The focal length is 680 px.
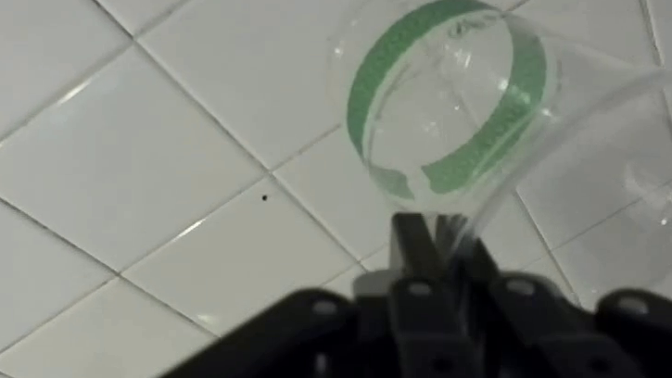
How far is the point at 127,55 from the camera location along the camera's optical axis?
0.31m

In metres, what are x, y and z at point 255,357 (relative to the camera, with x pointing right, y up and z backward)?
(-0.013, -0.026, -0.105)

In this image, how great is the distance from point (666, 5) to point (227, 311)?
0.33 meters

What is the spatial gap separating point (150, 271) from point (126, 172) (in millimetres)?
82

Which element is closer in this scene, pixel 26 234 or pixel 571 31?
pixel 26 234

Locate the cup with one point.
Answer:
[450,98]

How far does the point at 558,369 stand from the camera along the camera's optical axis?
0.10m

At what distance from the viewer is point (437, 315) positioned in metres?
0.12

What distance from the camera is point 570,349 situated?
10.3 centimetres

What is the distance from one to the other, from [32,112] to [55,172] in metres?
0.04

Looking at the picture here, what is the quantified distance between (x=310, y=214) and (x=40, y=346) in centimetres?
19.3

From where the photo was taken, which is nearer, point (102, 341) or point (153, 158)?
point (153, 158)

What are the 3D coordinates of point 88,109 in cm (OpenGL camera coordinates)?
(-12.0, 3.8, -32.5)

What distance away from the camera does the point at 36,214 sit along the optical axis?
14.10 inches

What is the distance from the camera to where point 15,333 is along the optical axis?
0.41m

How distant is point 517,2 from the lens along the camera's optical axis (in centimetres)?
36.2

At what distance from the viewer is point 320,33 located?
0.34 m

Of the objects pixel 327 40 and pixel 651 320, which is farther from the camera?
pixel 327 40
